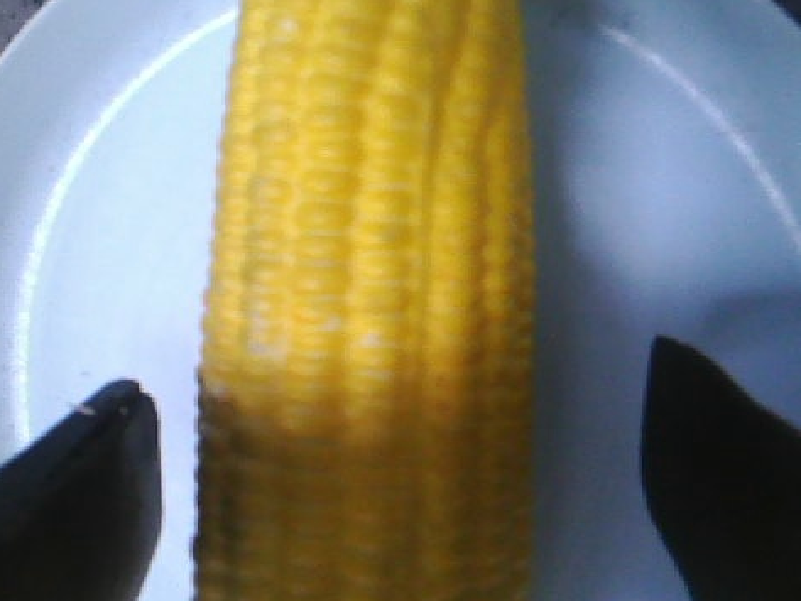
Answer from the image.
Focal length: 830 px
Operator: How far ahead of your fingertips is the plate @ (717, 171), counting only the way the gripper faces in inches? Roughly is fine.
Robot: About 1 in
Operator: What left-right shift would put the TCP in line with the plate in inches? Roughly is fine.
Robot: Right 2 in
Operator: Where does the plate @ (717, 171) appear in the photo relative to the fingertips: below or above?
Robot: Above
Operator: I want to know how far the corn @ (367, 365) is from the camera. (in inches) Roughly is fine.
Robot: About 4 in
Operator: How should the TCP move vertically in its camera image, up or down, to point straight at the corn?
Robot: Up
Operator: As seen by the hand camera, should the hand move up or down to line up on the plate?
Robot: Up
